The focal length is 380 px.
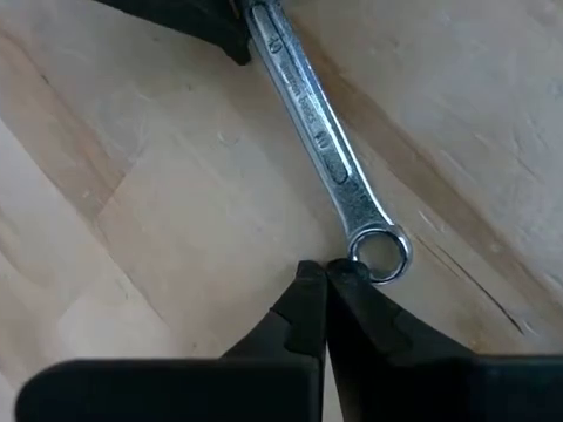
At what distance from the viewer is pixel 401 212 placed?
84mm

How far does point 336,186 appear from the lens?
0.088 metres

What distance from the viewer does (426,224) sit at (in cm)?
8.1

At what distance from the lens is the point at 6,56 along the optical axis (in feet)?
0.394

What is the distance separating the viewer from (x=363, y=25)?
8.4 centimetres

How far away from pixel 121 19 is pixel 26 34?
1.39 inches

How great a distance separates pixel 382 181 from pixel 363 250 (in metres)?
0.017

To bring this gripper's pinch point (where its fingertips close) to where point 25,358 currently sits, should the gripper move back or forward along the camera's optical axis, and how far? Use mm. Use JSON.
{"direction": "forward", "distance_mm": 26}

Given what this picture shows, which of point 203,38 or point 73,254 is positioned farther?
point 73,254

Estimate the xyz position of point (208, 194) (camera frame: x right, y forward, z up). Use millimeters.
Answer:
(-19, 102, 5)

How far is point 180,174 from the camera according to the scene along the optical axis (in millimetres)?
104

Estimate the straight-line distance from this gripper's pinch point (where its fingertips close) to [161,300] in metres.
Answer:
0.049

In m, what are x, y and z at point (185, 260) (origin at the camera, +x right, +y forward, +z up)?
(-0.027, 0.107, -0.014)

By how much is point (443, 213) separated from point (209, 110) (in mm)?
63

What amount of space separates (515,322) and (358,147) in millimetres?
50

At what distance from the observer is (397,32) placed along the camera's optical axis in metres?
0.082

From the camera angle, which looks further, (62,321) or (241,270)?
(62,321)

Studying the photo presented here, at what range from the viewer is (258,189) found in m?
0.096

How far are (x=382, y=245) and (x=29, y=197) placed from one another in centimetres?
11.2

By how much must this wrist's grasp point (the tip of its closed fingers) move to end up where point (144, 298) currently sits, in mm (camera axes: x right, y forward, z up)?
(-54, 5, -7)

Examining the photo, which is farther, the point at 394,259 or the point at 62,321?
the point at 62,321

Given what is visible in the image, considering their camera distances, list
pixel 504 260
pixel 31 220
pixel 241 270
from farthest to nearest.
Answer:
pixel 31 220, pixel 241 270, pixel 504 260

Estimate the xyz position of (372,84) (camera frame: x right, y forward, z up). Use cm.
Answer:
(2.1, 8.5, 2.8)

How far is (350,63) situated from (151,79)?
5.4cm

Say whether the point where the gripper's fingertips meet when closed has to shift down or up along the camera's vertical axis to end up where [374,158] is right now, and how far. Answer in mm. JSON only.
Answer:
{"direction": "up", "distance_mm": 31}

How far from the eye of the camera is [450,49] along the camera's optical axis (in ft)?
0.260

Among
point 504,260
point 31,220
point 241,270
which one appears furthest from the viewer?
point 31,220
